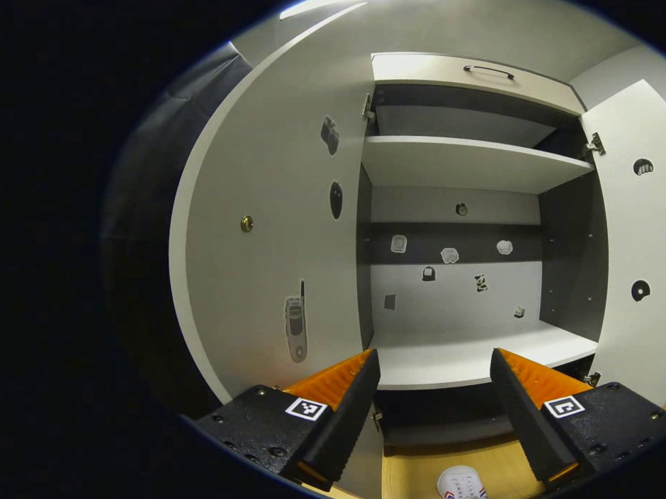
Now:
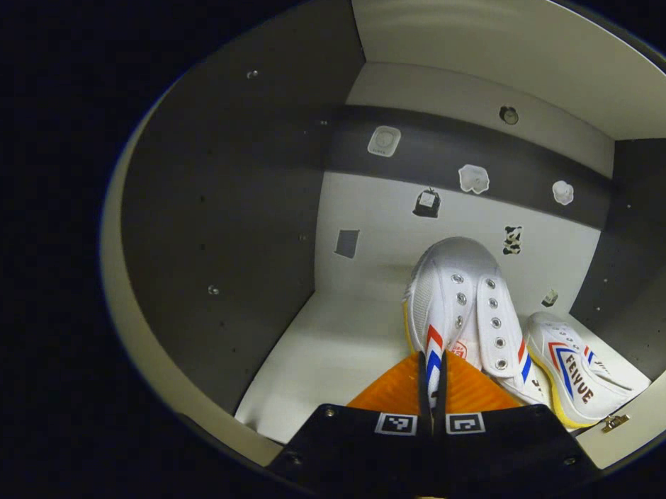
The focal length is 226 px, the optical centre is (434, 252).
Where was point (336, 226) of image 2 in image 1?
[382, 294]
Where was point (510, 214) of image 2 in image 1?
[475, 268]
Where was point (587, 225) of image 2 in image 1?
[530, 260]
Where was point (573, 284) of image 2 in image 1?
[534, 300]
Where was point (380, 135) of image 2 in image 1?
[396, 241]
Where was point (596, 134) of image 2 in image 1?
[523, 197]
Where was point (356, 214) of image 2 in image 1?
[392, 285]
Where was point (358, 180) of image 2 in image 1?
[389, 266]
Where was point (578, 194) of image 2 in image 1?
[516, 244]
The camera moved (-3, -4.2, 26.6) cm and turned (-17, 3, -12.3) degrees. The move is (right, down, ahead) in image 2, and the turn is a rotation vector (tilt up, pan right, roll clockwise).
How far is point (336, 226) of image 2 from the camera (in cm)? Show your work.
Same point in image 1: (382, 294)
Lens distortion: too large to triangulate
Depth by eye ≈ 30.1 cm
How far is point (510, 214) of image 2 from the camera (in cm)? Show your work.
Same point in image 1: (475, 268)
Lens distortion: too large to triangulate
Depth by eye ≈ 32.3 cm
